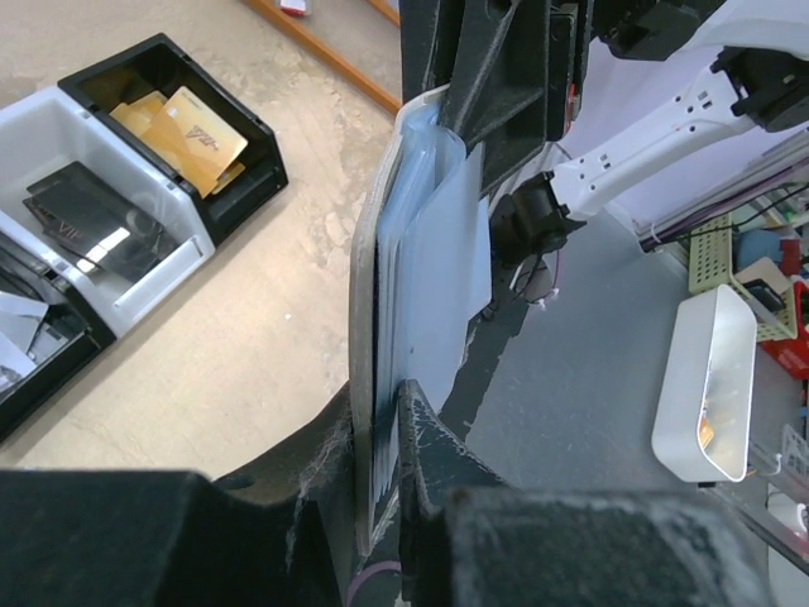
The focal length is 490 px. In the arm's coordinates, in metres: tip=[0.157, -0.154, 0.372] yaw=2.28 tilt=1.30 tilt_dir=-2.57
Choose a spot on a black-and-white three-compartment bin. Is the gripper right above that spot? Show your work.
Black-and-white three-compartment bin: pixel (63, 125)
Going straight down, the gripper lands at: (383, 390)
Gap right in the picture ≈ -0.183 m
Gap up in the picture ≈ 0.285 m
Picture right, in the arm's axes = (cos(yaw), sin(yaw)) = (cos(2.28), sin(2.28)) = (-0.651, 0.759)
Picture up, in the arm's axes = (-sin(yaw), cos(yaw)) = (-0.759, -0.651)
Move = gap right · picture right + gap up · picture up = -0.183 · (-0.651, 0.759) + 0.285 · (-0.759, -0.651) = (-0.097, -0.324) m
Goal = tip + move = (0.157, -0.154) + (-0.097, -0.324) = (0.060, -0.478) m
Length of the move = √((-0.097)² + (-0.324)²) = 0.338 m
Lined up (within 0.02 m)? 0.338 ≥ 0.02, so no
